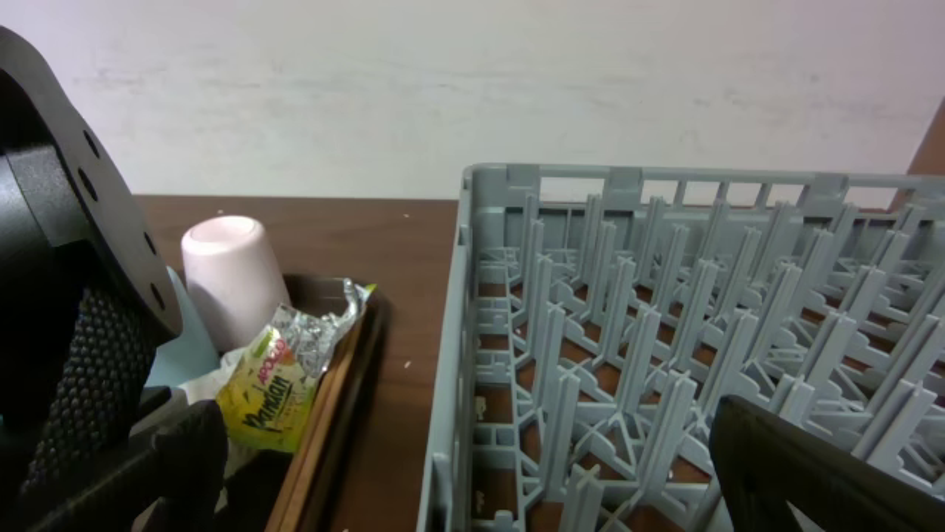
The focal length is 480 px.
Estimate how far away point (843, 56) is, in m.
0.52
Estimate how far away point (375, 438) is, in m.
0.30
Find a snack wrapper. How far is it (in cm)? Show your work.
Location: (267, 393)
Edges: (254, 340), (322, 372)
Apparent span = √((322 − 254)² + (372 − 340)²) = 75 px
True span ≈ 4.9 cm
Depth = focal length × true span ÷ apparent span = 480 × 4.9 ÷ 75 = 31.4 cm
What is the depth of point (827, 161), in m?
0.58
